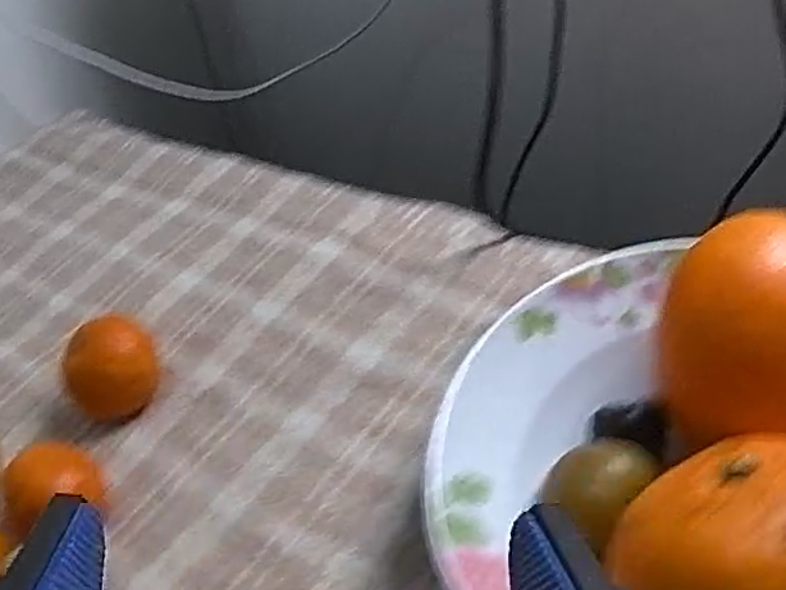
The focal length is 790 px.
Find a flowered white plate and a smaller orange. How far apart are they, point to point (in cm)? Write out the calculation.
Flowered white plate: at (566, 351), depth ≈ 24.3 cm
Smaller orange: at (112, 356), depth ≈ 28.1 cm
Difference across the image ≈ 15.4 cm
Depth difference = 28.1 - 24.3 = 3.8 cm
Total distance = sqrt(difference across the image^2 + depth difference^2) = sqrt(15.4^2 + 3.8^2) = 15.9 cm
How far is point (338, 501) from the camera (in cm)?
24.9
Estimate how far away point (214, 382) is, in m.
0.299
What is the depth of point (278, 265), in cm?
33.6
